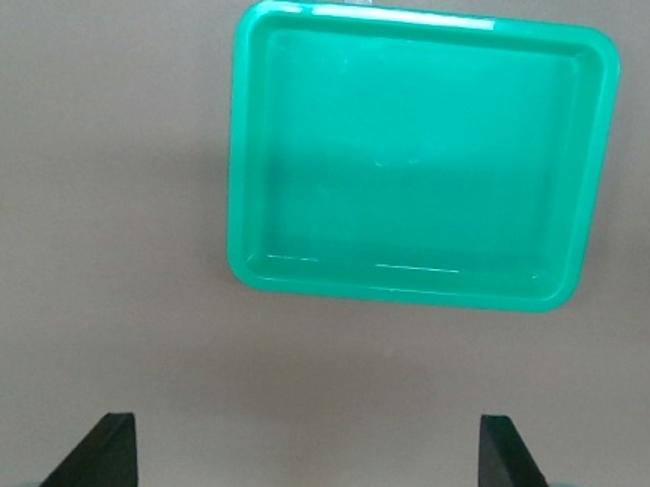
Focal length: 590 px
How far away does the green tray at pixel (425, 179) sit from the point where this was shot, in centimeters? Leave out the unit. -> 54.9
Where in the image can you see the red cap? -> No red cap visible.
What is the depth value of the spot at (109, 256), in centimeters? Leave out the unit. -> 58.7
